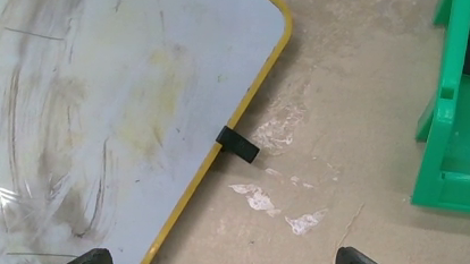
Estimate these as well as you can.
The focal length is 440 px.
Q1. lateral offset of the smudged whiteboard at x=70, y=54 from the gripper fingers (centimeters)? Use a full sentence.
A1. The side offset from the fingertips to the smudged whiteboard at x=70, y=54 works out to 10.2 centimetres to the left.

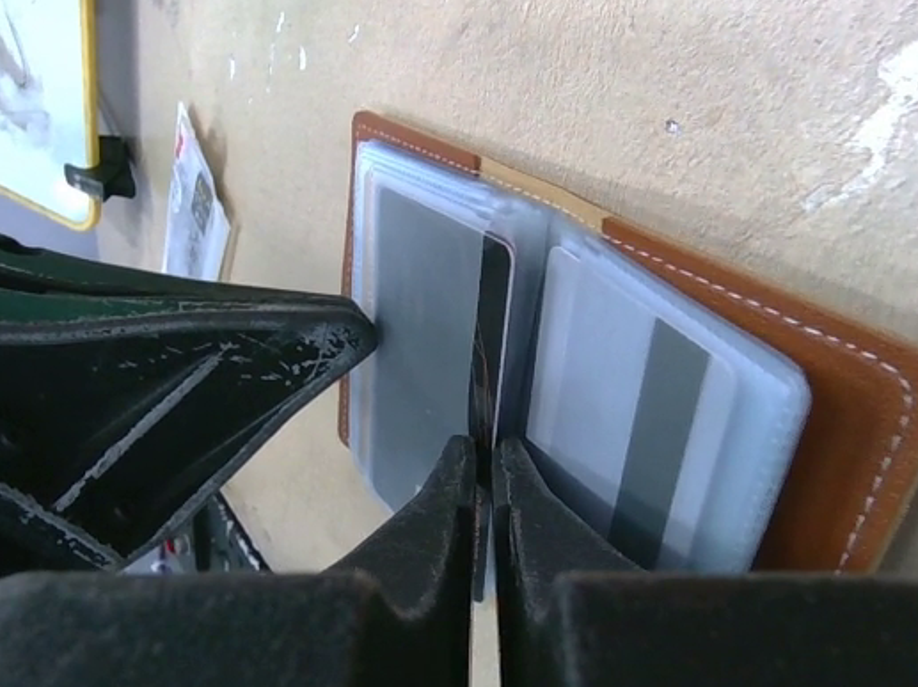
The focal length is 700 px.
Q2. lateral offset of the smudged whiteboard at x=4, y=94 from the gripper fingers (centimeters)? Use a full sentence.
A2. The side offset from the fingertips to the smudged whiteboard at x=4, y=94 works out to 29.7 centimetres to the left.

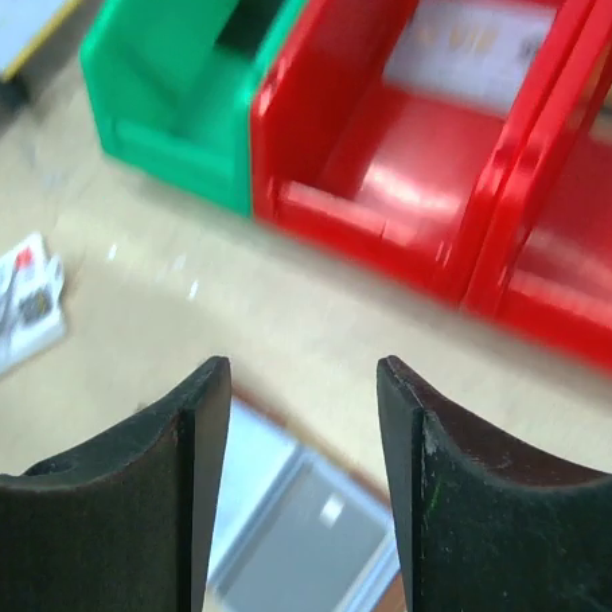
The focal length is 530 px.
Q3. lateral offset of the green bin at x=178, y=54 from the gripper fingers (centimeters)? Use a full sentence.
A3. The side offset from the fingertips to the green bin at x=178, y=54 works out to 8.2 centimetres to the left.

